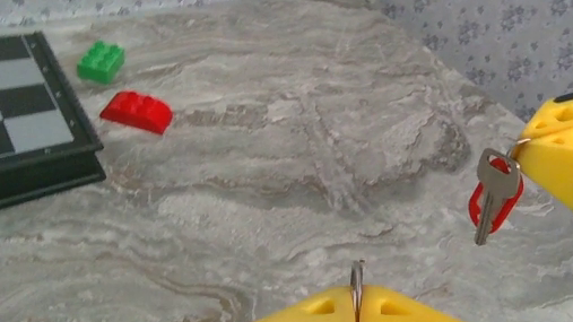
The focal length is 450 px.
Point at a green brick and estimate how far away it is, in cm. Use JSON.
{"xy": [101, 62], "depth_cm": 47.4}
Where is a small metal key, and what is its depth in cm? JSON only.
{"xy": [500, 185], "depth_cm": 21.2}
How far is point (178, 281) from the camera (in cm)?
35.5
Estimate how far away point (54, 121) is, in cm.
37.8
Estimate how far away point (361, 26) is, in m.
0.769
